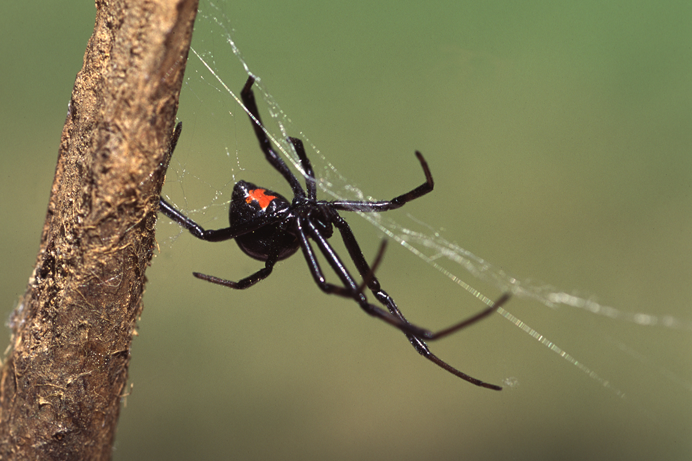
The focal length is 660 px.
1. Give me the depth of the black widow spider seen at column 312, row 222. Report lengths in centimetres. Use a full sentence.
In this image, the depth of the black widow spider seen at column 312, row 222 is roughly 5.6 centimetres.
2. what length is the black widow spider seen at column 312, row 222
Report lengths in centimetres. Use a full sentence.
Based on the photo, the length of the black widow spider seen at column 312, row 222 is estimated at 3.5 centimetres.
